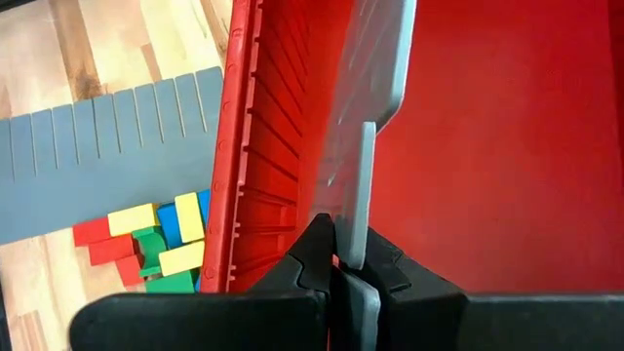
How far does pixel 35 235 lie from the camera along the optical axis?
1.463 feet

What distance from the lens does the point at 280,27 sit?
0.308 meters

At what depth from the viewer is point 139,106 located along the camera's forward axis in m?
0.472

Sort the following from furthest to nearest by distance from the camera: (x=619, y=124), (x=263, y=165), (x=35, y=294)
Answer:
1. (x=35, y=294)
2. (x=619, y=124)
3. (x=263, y=165)

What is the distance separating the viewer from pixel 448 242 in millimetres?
356

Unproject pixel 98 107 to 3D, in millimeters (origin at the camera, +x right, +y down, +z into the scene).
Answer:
(-316, -103, 475)

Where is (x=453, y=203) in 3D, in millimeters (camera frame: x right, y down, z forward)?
(166, 31, 360)

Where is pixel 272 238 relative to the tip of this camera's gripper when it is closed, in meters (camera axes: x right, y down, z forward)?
(-0.044, 0.039, 0.184)

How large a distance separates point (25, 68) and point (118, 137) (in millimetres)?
200

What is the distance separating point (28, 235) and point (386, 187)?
50.0 centimetres

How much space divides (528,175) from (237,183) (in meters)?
0.325

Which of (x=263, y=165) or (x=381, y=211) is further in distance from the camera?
(x=381, y=211)

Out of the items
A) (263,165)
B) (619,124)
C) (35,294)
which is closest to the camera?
(263,165)

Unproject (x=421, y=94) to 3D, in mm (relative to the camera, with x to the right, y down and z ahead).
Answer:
(136, -98, 380)

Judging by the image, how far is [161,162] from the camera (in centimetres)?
45.6

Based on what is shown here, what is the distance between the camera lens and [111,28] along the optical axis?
0.497 metres

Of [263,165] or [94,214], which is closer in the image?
[263,165]

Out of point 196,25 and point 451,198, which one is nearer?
point 451,198

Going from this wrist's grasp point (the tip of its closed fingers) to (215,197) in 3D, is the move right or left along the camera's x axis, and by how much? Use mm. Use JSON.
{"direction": "left", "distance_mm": 73}

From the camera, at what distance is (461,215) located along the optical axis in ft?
1.174

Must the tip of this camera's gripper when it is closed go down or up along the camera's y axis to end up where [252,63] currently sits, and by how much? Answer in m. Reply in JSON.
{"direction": "up", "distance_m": 0.104}

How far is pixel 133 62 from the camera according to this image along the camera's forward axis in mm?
485

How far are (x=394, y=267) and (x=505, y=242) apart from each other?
0.350m

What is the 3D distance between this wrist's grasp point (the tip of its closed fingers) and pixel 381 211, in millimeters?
273

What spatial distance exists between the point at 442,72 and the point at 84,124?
50.8 cm

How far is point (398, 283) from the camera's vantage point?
0.201ft
